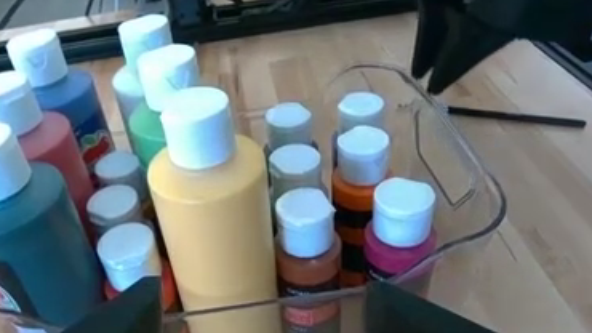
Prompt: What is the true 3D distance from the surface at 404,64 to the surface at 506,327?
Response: around 34.2 centimetres

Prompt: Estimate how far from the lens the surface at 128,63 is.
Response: around 28.0 centimetres

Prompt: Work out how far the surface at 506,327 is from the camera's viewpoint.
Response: around 30.8 centimetres

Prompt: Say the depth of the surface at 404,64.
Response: around 58.6 centimetres

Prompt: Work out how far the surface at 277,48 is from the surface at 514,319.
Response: around 42.8 centimetres

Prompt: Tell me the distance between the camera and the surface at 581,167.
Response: around 42.5 centimetres

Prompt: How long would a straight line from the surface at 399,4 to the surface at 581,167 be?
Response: around 35.4 centimetres

